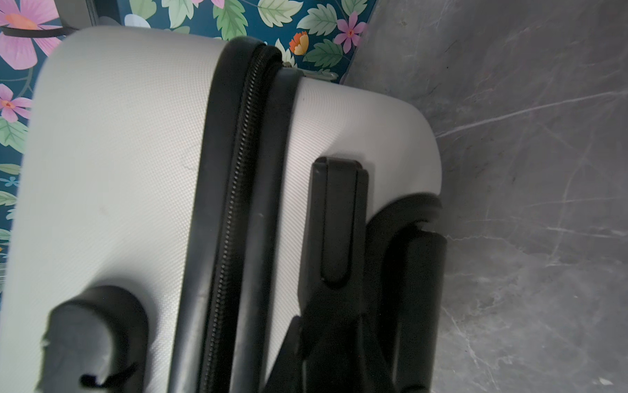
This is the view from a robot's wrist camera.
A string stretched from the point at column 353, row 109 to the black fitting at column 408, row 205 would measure 48mm.
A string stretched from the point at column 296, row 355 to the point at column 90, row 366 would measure 82mm.
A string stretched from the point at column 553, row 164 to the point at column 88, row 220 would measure 303mm.
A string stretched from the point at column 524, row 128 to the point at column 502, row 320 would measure 168mm.
